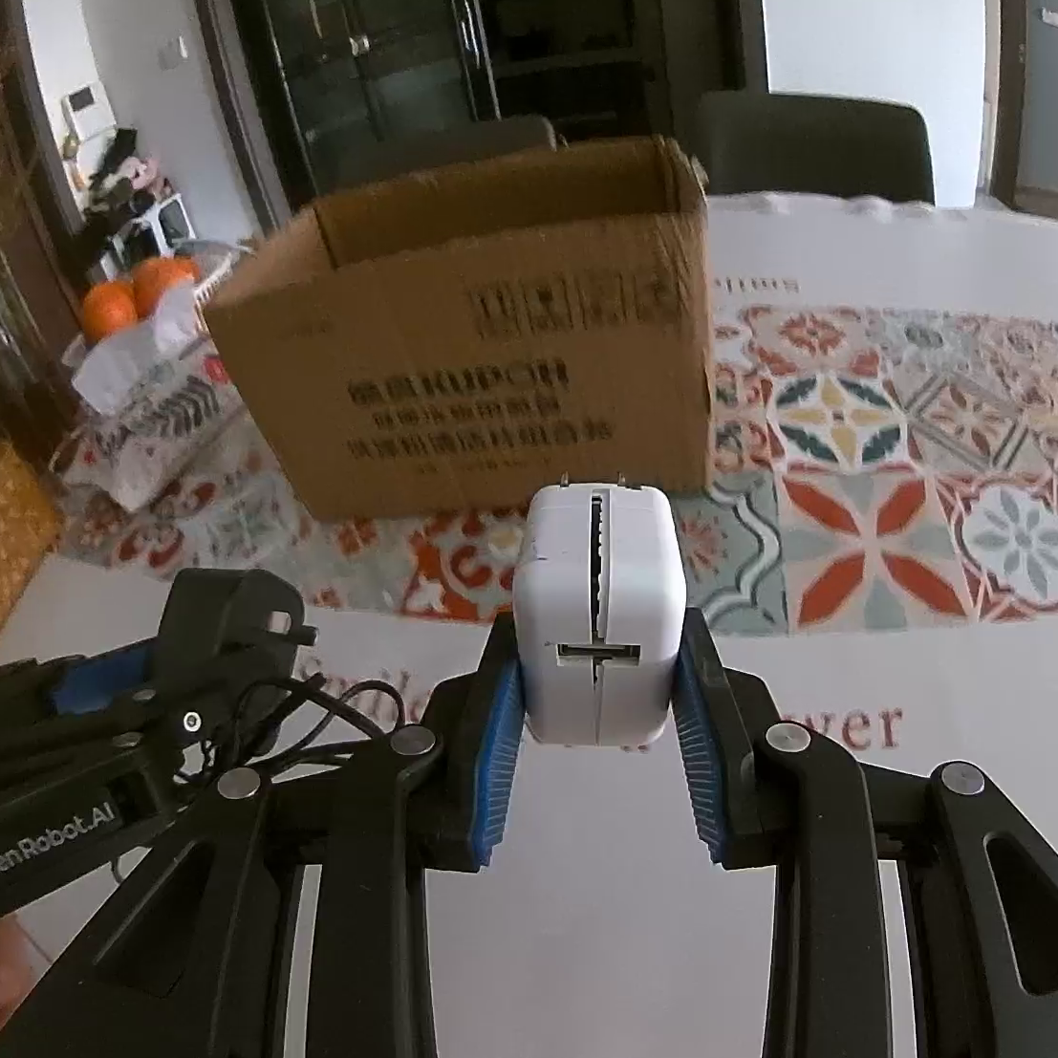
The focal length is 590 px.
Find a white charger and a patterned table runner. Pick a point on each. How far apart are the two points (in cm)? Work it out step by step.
White charger: pixel (599, 588), depth ≈ 9.7 cm
Patterned table runner: pixel (913, 467), depth ≈ 29.6 cm
Offset across the image ≈ 17.9 cm
Depth offset = 29.6 - 9.7 = 19.9 cm
Distance = sqrt(offset across the image^2 + depth offset^2) = sqrt(17.9^2 + 19.9^2) = 26.8 cm
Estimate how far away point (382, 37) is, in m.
1.243
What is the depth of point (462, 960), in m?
0.154
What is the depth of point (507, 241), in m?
0.204
